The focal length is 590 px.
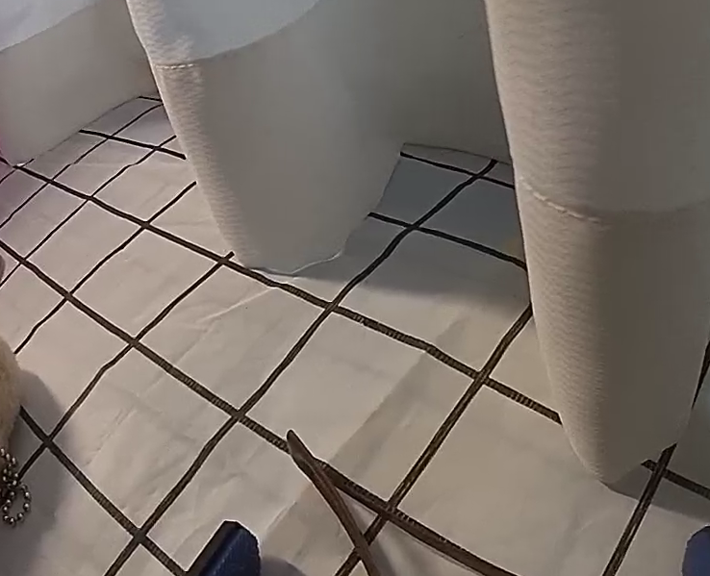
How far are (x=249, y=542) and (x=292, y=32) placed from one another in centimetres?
11.7

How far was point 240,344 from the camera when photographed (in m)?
0.16

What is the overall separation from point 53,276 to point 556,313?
176 mm

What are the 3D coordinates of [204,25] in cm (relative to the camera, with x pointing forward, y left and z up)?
(13.2, 3.8, 6.4)

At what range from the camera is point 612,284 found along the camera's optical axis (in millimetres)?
86

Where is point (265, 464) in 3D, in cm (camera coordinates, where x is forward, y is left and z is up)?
(13.0, 2.1, -3.9)

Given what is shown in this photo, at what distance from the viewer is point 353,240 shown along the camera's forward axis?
0.18 m

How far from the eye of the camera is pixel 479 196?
0.18 metres

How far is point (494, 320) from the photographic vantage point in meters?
0.15

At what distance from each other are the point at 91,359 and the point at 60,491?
0.04 m

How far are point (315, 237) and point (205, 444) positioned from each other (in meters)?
0.07

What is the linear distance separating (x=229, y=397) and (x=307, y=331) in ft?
0.09

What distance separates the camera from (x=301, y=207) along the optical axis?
0.536ft

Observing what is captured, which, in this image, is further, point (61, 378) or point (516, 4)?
point (61, 378)

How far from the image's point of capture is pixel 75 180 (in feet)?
0.82

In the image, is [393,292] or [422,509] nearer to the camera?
[422,509]

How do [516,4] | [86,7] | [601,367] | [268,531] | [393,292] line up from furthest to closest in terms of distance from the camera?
[86,7], [393,292], [268,531], [601,367], [516,4]

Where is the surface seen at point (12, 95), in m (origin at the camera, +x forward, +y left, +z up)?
(0.266, 0.185, 0.108)

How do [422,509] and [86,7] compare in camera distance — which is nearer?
[422,509]

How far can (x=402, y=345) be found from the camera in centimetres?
14.7

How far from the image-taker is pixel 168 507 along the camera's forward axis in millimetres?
126

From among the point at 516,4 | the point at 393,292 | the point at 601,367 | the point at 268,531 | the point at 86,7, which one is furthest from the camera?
the point at 86,7

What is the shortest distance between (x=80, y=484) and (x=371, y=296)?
9.2 cm
